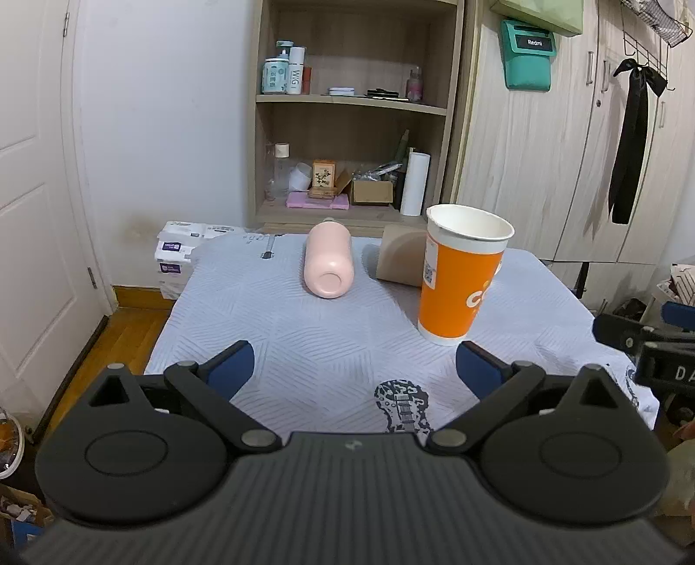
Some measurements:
camera to the pink bottle at (328, 265) distance pls

365 mm

camera to pixel (119, 290) distance pls

1265 mm

camera to pixel (500, 317) distance pls

384 mm

camera to pixel (286, 87) distance pls

682 mm

camera to pixel (617, 231) distance pls

830 mm

camera to pixel (98, 312) distance pls

1158 mm

